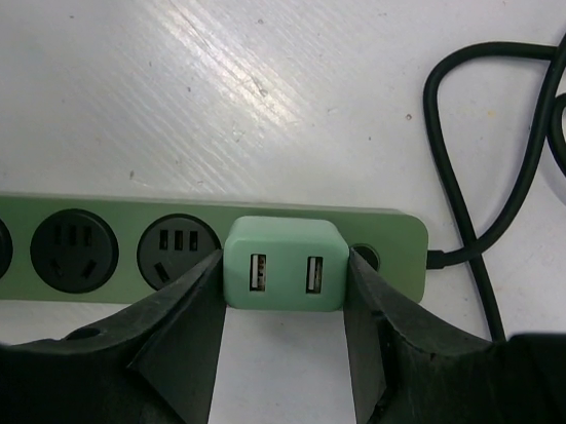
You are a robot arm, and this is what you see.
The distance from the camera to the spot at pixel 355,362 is 11.0cm.
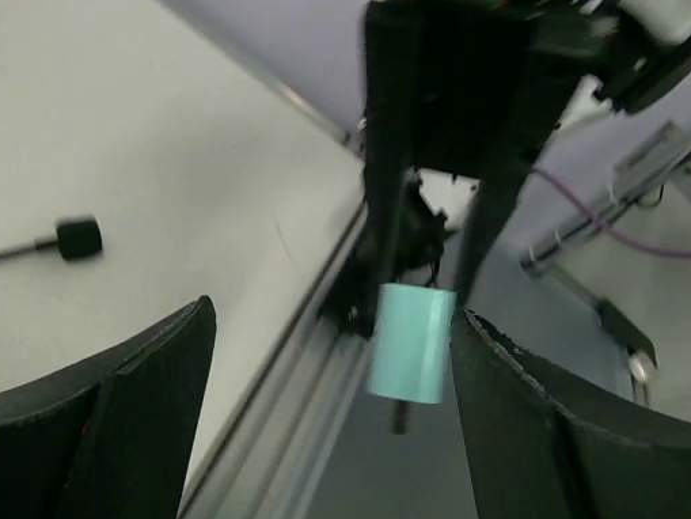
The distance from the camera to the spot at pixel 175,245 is 55.2cm.
